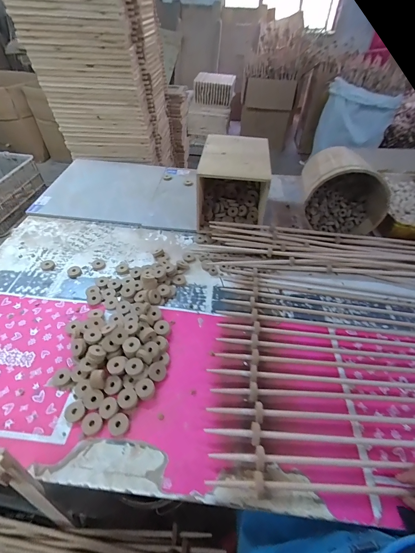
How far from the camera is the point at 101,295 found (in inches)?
26.18

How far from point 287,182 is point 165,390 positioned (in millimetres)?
985

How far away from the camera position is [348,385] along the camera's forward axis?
0.52m

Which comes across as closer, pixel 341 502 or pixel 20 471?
pixel 20 471

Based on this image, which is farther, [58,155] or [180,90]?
[58,155]

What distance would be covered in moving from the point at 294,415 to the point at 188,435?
0.20 metres

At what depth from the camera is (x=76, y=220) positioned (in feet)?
2.86

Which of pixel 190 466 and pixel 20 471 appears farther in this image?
pixel 190 466

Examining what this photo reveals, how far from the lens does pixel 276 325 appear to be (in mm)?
622

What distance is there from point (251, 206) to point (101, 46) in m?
0.77

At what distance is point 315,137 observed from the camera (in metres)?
2.38

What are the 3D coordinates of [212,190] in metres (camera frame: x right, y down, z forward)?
(0.016, -0.278, 0.856)

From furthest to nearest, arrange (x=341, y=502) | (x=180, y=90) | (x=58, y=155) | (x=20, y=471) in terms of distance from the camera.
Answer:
(x=58, y=155)
(x=180, y=90)
(x=341, y=502)
(x=20, y=471)

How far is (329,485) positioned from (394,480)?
0.343 feet

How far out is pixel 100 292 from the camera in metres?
0.67

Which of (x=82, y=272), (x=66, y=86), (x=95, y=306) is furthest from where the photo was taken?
(x=66, y=86)

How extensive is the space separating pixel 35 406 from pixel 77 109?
3.612 ft

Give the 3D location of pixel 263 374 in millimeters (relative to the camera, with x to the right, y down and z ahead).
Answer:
(112, 197, 530)

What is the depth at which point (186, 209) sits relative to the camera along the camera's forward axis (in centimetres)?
90.2

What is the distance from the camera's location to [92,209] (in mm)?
909

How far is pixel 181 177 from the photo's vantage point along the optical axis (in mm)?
1054

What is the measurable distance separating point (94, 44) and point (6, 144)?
181.3 centimetres

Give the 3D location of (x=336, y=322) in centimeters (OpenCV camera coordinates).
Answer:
(30.6, 10.9, 63.0)
